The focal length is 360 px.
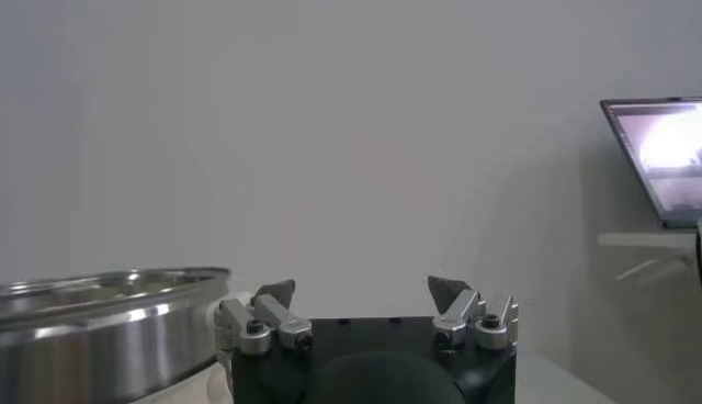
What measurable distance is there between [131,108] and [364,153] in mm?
463

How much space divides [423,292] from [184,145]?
21.53 inches

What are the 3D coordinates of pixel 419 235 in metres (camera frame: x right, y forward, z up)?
(0.131, 0.715, -0.053)

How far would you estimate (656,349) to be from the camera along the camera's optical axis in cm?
68.6

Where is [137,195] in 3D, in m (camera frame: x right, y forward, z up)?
(-0.417, 0.693, 0.024)

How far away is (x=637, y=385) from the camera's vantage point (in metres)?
0.690

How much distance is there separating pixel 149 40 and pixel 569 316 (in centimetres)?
98.7

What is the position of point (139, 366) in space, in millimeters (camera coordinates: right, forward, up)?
(-161, 269, -118)

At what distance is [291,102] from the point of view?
713 millimetres

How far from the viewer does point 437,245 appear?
716 mm

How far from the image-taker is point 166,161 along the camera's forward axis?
27.47 inches

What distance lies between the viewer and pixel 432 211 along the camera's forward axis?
717 millimetres

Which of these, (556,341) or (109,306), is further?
(556,341)

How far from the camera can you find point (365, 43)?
2.364 feet

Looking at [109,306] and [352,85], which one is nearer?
[109,306]

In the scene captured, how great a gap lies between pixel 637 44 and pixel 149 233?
41.28 inches

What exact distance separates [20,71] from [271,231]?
0.566 metres

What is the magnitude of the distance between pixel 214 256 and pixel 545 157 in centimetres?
68.3

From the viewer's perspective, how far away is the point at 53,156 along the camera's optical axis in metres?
0.685

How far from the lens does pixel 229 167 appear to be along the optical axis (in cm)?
70.4
